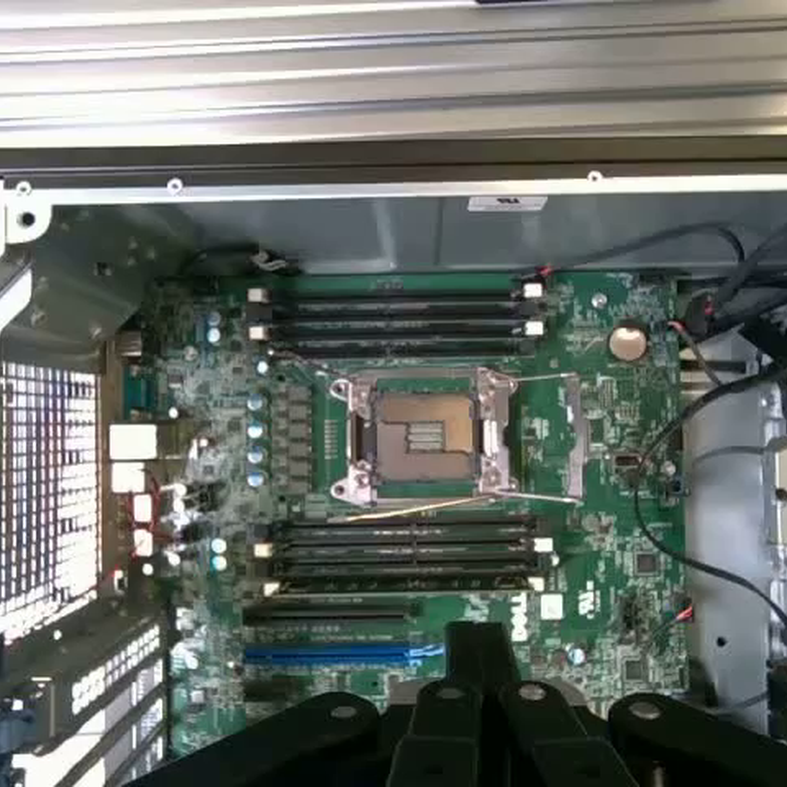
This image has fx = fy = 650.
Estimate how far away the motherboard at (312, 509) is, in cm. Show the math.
Real size ≈ 27.0 cm
Edges: (128, 518), (629, 496)
Size in the image = √((629 − 128)² + (518 − 496)²) = 501 px
Distance = focal length × real size / size in the image = 650 × 27.0 / 501 = 35.0 cm
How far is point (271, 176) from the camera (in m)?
0.210
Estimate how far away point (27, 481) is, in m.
0.253
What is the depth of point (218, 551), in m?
0.345
